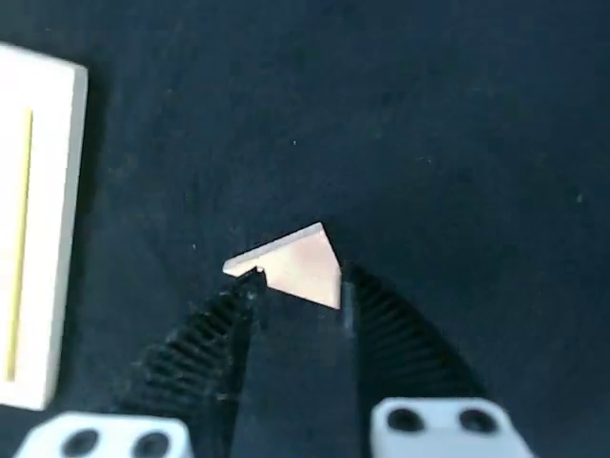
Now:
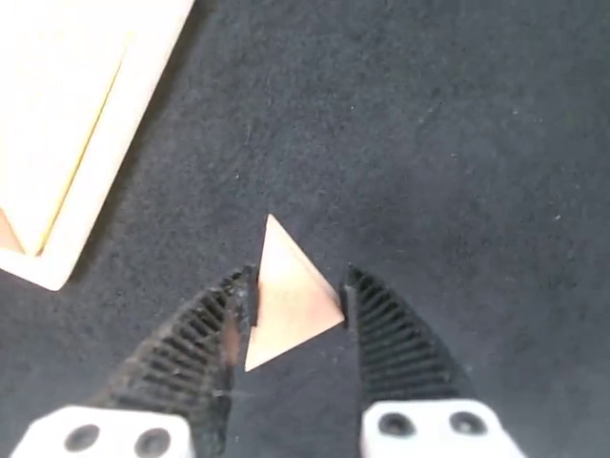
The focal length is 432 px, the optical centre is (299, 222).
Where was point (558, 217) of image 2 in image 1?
[583, 202]
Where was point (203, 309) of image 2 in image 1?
on the gripper
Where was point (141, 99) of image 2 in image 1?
[68, 185]
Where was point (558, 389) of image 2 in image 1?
out of view
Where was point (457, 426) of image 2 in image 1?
on the gripper
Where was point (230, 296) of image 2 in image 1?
on the gripper
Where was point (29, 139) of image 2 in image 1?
out of view
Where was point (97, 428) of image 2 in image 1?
on the gripper
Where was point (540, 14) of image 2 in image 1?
out of view
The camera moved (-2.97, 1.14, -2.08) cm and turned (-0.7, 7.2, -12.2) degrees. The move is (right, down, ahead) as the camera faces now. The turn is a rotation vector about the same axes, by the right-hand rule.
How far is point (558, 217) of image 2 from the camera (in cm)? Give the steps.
Match in image 1: (583, 202)
Lens distortion: small
Without the rotation = (583, 202) rotated by (0.7, -7.2, 12.2) degrees = (510, 249)
Disparity in x = 510 − 558 = -48 px
Pixels from centre = 510 − 299 = 211 px
Depth = (focal length × move right − pixels from centre × move ahead) ÷ disparity = (432 × (-2.97) − 211 × (-2.08)) ÷ (-48) = (-1283.04 − (-438.88)) ÷ (-48) = -844.16 ÷ (-48) = 17.6 cm
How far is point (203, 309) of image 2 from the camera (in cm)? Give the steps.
Match in image 1: it moves with the camera, so can't triangulate
Depth by eye ≈ 10.7 cm
